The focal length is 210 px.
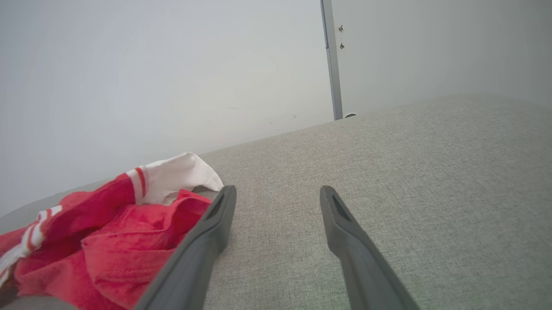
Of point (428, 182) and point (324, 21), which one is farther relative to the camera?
point (324, 21)

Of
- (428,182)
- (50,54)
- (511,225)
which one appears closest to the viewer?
(511,225)

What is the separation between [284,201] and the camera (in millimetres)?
217

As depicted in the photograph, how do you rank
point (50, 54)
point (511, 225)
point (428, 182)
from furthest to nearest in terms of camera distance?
point (50, 54) > point (428, 182) > point (511, 225)

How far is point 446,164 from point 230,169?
25.1cm

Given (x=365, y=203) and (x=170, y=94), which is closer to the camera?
(x=365, y=203)

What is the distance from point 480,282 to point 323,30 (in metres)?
0.496

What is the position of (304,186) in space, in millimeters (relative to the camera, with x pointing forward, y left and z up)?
(229, -32, -34)

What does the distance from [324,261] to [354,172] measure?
10.7 centimetres

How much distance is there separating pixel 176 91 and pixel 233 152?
10.84 inches

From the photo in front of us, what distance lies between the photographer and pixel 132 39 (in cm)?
45.2

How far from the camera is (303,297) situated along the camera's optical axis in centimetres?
14.1

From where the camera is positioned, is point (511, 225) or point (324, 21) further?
point (324, 21)

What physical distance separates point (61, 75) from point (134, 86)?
0.547 feet

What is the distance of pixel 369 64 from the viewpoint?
530 mm

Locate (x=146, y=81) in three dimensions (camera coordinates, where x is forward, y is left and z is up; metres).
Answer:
(0.497, 0.302, 0.175)

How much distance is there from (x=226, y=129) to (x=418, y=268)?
0.504 m

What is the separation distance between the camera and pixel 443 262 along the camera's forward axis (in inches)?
5.36

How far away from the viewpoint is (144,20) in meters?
0.437

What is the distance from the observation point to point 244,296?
151 millimetres

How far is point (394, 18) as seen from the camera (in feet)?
1.576

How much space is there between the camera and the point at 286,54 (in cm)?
48.3

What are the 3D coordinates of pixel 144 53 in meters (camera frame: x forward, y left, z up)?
(0.467, 0.291, 0.227)
